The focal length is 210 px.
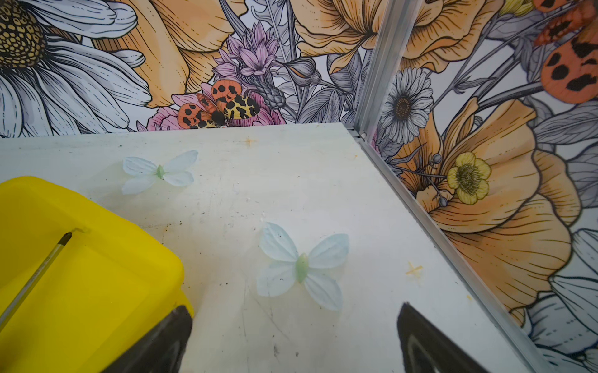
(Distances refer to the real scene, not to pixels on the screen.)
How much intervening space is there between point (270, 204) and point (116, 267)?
6.62 inches

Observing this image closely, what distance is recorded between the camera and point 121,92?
1.132 ft

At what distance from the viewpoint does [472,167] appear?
0.278m

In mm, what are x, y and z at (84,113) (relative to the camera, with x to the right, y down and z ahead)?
(-355, -129, 354)

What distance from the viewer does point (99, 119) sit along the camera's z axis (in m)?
0.364

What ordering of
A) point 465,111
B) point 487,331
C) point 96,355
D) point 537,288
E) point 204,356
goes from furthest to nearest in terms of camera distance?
point 465,111
point 537,288
point 487,331
point 204,356
point 96,355

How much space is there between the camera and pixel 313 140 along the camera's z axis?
390 mm

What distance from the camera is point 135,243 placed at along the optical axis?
14.9cm

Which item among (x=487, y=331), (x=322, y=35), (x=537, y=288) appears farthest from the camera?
(x=322, y=35)

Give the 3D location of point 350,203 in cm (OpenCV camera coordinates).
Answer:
(7.9, 1.2, 29.5)

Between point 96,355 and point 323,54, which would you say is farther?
point 323,54

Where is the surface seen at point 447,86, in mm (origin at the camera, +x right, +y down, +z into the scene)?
(220, -145, 299)

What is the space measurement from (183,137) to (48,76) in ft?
0.642

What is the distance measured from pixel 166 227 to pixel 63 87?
0.969ft

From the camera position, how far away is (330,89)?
419 mm

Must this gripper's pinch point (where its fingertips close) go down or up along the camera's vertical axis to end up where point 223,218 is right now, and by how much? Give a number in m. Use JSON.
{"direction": "up", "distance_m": 0.022}

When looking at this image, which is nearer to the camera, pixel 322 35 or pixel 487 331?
pixel 487 331

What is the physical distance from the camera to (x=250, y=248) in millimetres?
236

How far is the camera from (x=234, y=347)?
0.174m

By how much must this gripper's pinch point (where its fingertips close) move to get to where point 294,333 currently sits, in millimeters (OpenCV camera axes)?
(1, 64, 90)

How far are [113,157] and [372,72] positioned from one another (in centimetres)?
46.7

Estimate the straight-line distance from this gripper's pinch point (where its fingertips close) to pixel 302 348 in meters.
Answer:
0.110

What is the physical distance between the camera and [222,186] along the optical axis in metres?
0.296

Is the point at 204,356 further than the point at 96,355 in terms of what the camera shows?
Yes

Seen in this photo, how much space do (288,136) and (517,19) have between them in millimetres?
308

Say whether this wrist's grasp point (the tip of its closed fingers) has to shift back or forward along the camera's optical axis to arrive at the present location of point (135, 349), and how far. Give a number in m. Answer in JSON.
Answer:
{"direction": "back", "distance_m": 0.028}

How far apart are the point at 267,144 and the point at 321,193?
13.7 centimetres
